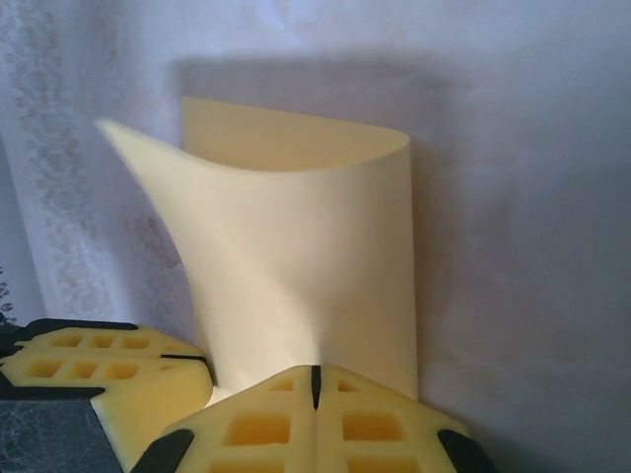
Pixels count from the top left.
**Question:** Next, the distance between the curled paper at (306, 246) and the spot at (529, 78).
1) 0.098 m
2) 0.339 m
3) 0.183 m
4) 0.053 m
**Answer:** 4)

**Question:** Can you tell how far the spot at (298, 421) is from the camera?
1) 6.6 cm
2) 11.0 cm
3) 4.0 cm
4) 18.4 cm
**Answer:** 1)

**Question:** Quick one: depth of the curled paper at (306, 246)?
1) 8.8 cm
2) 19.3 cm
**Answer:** 1)

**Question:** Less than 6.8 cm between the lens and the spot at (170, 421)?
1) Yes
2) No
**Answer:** 2)

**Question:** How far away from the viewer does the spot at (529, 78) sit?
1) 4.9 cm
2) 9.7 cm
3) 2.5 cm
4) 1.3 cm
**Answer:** 1)

